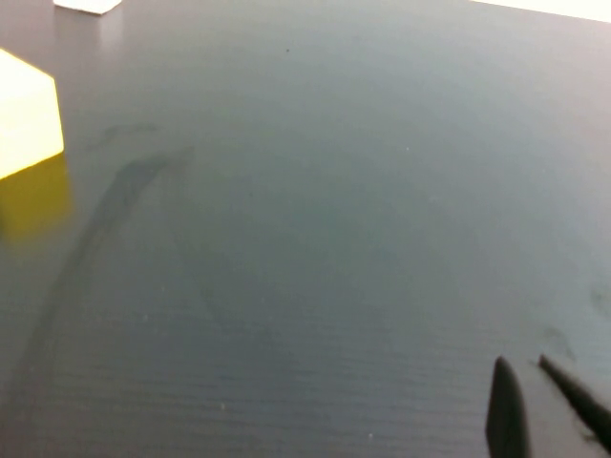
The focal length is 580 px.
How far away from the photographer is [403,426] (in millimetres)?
166

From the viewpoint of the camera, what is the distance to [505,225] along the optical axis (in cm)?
24.5

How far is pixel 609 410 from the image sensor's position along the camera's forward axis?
0.293 ft

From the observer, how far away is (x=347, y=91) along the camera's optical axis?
0.321 meters

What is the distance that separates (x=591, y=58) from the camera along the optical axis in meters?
0.412

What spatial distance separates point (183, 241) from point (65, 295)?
4.5cm

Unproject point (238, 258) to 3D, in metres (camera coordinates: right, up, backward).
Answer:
(-0.021, -0.008, -0.207)

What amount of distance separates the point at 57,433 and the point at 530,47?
39.3cm

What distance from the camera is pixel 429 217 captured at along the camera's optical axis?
0.242 metres

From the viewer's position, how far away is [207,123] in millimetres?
274

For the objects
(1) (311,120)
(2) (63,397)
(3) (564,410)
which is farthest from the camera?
(1) (311,120)

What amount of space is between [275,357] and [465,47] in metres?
0.299

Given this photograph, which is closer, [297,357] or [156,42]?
[297,357]

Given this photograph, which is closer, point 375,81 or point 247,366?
point 247,366

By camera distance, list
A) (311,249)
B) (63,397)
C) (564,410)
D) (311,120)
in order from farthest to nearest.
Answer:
(311,120), (311,249), (63,397), (564,410)

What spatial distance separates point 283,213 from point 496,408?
0.133m

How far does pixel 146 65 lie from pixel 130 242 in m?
0.142

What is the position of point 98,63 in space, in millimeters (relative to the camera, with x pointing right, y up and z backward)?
(-103, 90, -302)

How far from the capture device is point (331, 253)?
21.7 cm

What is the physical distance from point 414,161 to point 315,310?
0.370 feet

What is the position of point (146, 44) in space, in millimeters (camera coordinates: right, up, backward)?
(-86, 109, -329)

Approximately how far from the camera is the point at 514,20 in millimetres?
451

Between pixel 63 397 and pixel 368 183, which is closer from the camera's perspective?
pixel 63 397
